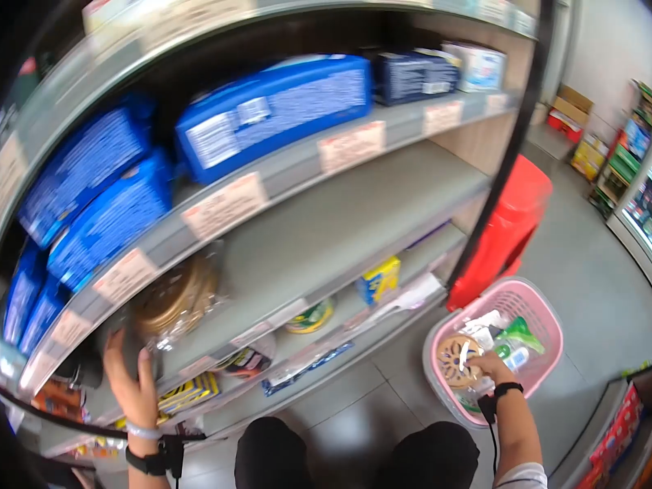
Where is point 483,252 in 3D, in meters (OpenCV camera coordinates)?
(0.408, 0.016, 0.560)

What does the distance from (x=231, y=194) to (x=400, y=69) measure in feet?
0.60

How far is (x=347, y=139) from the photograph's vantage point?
0.17 m

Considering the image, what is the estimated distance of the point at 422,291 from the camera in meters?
0.62

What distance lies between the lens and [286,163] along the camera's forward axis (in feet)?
0.55

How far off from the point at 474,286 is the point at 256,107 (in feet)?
2.43

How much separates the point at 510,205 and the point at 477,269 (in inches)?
8.57

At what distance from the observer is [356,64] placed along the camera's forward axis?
0.15m

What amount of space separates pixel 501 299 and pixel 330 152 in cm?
74.0

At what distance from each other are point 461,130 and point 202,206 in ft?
1.49

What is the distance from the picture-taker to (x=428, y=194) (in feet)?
1.25

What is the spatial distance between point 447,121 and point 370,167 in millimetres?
230

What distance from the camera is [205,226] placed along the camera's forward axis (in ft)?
0.53

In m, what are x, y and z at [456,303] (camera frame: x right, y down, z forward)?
(0.427, 0.193, 0.728)

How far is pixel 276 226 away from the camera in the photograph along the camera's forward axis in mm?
372

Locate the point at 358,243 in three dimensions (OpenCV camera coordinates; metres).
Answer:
(0.045, -0.002, 0.352)

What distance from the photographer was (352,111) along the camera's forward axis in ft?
0.60

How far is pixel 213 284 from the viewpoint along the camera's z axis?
31.7 cm
